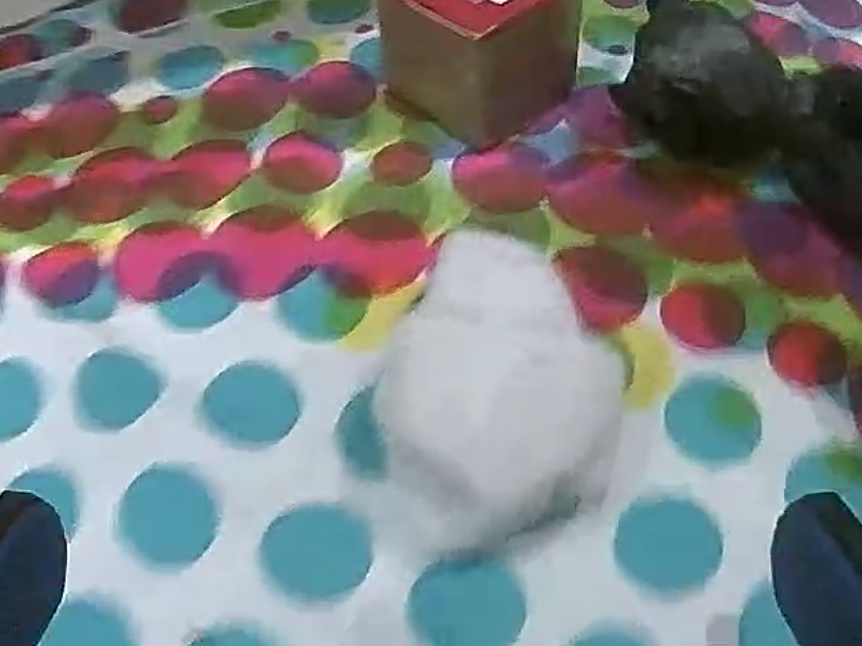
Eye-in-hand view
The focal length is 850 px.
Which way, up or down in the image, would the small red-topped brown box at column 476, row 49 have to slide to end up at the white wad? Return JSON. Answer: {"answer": "down"}
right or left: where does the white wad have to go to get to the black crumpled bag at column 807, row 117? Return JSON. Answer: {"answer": "right"}
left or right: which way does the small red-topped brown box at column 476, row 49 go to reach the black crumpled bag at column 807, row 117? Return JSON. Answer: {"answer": "right"}
